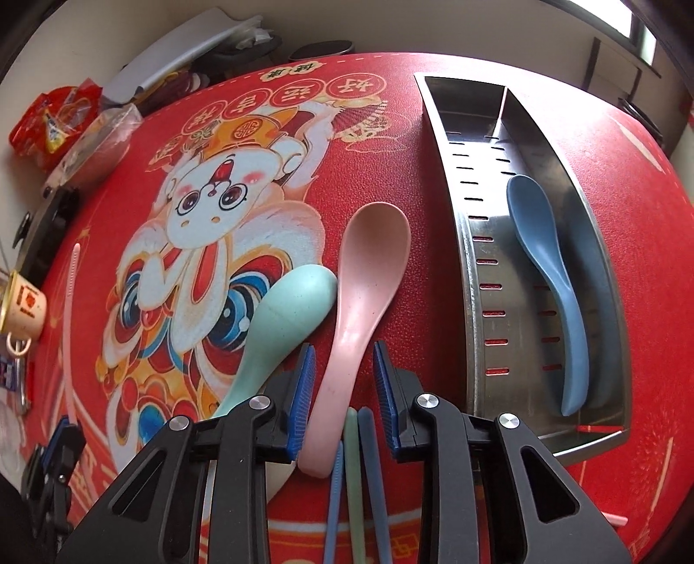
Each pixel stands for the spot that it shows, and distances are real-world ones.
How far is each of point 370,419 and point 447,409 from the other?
0.054m

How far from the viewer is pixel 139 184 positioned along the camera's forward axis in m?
0.255

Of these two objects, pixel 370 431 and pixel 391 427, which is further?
pixel 370 431

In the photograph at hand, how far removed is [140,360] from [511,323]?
251mm

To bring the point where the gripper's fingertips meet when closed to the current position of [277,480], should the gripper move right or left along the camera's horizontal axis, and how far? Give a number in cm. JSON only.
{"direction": "left", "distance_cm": 3.2}

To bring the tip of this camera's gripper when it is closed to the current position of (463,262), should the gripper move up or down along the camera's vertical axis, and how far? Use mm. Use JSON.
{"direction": "up", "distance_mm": 47}

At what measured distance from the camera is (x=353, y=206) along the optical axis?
173 millimetres

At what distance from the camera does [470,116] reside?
19.9cm

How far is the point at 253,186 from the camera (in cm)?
19.9

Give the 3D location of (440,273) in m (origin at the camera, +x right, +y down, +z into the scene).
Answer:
(0.056, -0.009, 0.145)

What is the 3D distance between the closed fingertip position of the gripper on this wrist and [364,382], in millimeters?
15

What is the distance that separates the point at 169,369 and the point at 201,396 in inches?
1.36

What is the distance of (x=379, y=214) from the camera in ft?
0.466

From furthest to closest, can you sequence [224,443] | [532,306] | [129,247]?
[129,247], [532,306], [224,443]

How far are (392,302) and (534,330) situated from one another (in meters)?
0.086

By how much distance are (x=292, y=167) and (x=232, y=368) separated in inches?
6.22

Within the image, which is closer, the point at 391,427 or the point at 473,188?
the point at 391,427

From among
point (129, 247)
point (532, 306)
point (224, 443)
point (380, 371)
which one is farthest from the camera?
point (129, 247)

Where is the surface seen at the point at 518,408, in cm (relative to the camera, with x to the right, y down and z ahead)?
(9.3, 6.3, 10.8)

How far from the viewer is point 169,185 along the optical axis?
23.2 centimetres

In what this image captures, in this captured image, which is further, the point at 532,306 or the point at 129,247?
the point at 129,247

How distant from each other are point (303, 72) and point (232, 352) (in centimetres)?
38.2

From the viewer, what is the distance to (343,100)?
0.774ft

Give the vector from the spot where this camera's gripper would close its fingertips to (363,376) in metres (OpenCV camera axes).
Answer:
(0.010, 0.008, 0.001)

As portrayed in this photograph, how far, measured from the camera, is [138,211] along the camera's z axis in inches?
8.98

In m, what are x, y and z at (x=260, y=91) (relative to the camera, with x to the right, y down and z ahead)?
(-0.114, -0.274, 0.287)

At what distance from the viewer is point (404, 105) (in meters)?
0.218
